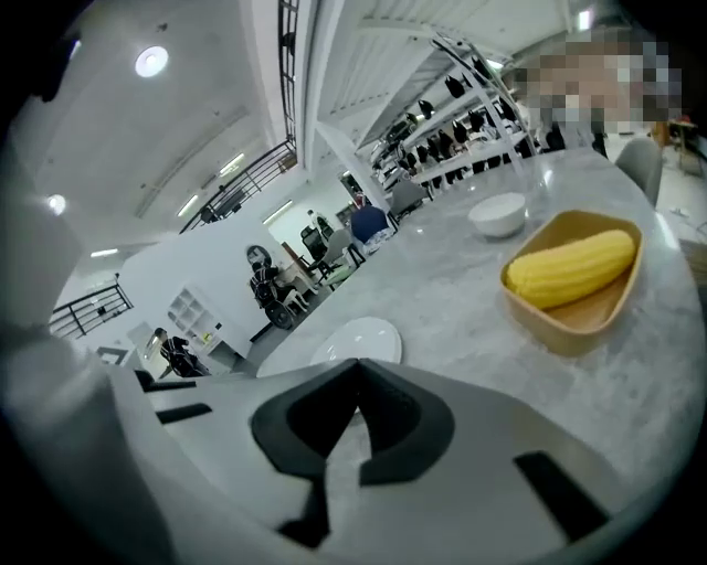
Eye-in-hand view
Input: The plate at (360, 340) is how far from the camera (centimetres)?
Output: 24.7 cm.
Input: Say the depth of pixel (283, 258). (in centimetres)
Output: 294.5 cm.
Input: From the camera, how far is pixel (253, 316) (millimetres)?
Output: 2882 mm.
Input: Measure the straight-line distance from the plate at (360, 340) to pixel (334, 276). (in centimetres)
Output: 142.4 cm.
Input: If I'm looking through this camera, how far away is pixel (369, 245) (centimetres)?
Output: 177.2 cm.
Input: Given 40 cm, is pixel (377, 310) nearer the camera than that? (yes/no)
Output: Yes.
